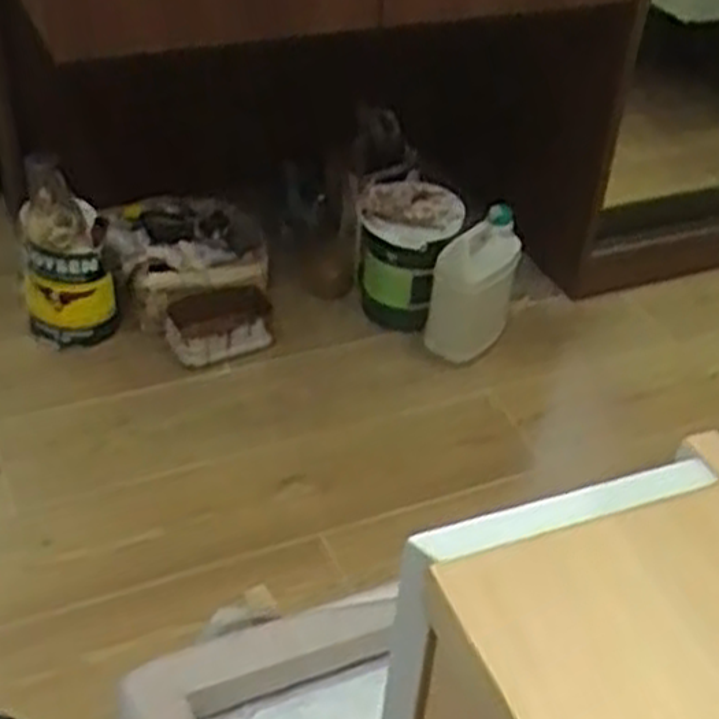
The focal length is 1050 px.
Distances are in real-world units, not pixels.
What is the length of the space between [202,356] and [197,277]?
0.563 feet

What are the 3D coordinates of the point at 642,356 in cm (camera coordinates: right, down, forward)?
(53.6, -0.5, 197.3)

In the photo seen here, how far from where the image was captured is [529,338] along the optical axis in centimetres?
193.2

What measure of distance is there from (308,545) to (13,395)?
559 mm

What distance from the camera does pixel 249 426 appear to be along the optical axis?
1.74 m

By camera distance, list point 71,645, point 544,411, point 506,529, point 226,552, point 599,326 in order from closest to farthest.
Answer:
point 506,529 < point 71,645 < point 226,552 < point 544,411 < point 599,326

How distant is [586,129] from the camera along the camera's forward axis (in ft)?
6.29

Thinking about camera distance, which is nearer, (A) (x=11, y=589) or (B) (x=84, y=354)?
(A) (x=11, y=589)

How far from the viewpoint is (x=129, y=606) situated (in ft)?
4.58

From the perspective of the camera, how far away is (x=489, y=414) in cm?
172.1

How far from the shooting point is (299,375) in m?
1.81

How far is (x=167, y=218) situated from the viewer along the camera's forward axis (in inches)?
73.88

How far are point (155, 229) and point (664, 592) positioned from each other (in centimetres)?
150.8

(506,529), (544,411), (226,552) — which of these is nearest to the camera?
(506,529)

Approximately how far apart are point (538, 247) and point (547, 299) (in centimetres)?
10.1

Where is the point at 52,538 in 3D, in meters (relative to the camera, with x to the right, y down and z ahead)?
(-0.427, 0.250, 1.473)

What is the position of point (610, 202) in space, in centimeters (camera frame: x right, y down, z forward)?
(47.4, -29.8, 198.7)

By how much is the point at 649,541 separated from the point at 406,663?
143 mm

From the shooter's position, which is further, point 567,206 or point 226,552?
point 567,206

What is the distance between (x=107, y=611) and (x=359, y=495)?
1.283 feet

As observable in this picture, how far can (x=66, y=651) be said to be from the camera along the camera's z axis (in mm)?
1337

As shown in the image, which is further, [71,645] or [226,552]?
[226,552]

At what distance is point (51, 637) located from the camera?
4.412 feet
